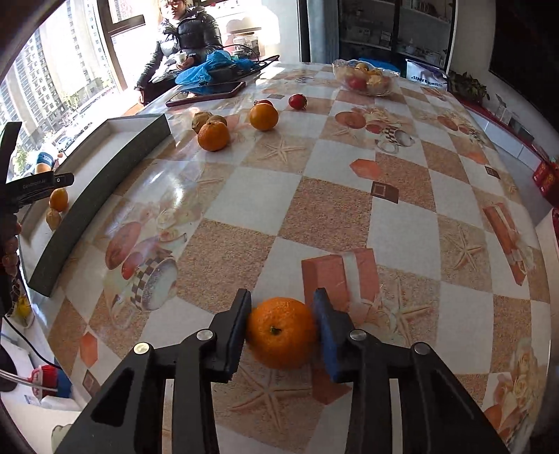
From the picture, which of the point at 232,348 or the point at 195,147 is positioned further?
the point at 195,147

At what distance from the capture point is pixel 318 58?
1068 millimetres

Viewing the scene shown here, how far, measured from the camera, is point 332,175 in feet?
0.593

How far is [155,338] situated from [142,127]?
325mm

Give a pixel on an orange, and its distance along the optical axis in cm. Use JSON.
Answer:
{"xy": [281, 332], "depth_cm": 8.9}

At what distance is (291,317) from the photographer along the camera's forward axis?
0.304 ft

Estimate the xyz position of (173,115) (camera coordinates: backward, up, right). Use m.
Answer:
(-0.300, 0.217, -0.191)

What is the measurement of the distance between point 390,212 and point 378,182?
0.035 meters

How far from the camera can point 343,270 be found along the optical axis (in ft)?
0.441

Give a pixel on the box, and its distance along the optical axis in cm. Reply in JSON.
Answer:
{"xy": [104, 182], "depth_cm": 18.4}

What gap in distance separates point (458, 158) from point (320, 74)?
334 millimetres

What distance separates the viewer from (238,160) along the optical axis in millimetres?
202

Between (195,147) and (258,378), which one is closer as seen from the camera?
(258,378)

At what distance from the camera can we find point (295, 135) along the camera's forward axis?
0.722 ft

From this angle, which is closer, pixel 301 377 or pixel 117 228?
pixel 301 377

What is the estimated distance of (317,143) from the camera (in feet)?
0.686

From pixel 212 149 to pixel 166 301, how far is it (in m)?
0.159

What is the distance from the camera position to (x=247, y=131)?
233 mm

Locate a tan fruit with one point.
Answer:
[202,121]

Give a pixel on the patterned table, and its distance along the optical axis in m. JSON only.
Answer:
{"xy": [401, 217], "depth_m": 0.154}

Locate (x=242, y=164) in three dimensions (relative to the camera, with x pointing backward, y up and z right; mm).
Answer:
(-197, 71, -37)

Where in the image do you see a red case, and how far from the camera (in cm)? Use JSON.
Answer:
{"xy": [206, 94], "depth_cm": 32.3}
